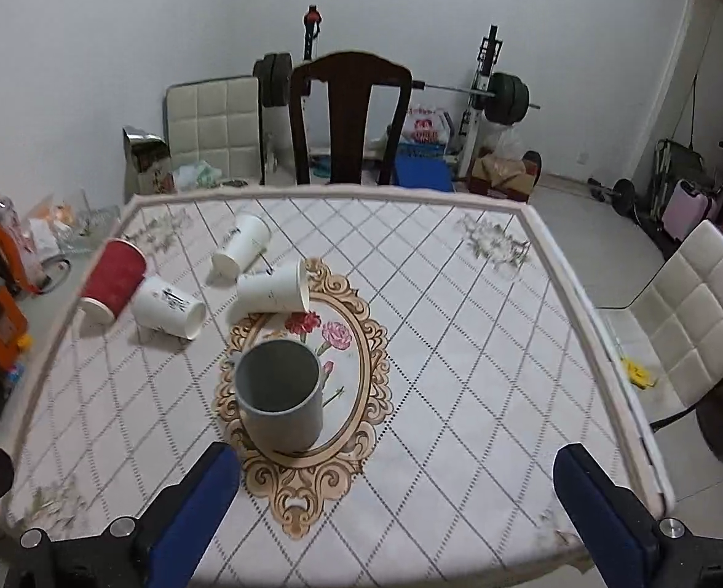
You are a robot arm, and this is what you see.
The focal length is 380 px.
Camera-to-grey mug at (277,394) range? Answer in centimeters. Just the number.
37.0

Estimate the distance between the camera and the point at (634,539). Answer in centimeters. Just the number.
5.3

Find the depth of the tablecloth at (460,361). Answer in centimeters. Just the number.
46.9

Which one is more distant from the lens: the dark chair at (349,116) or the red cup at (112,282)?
dark chair

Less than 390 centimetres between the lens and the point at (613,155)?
yes

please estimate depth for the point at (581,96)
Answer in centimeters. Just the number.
205.9

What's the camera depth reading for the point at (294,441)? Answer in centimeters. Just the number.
34.9

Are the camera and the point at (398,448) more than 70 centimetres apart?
no

